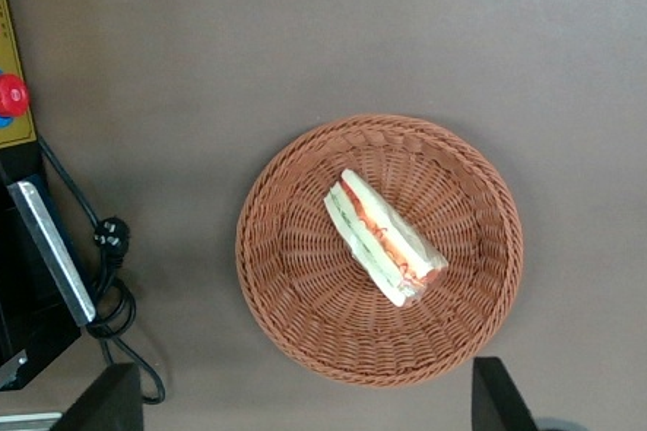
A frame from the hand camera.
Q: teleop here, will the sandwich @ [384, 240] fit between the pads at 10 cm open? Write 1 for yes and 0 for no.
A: 1
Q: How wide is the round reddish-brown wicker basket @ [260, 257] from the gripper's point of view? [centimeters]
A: 29.2 cm
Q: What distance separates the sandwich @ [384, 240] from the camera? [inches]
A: 21.0 in
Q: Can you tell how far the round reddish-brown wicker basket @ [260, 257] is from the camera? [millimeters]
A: 593 mm
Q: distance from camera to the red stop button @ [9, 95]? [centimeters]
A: 53.7 cm
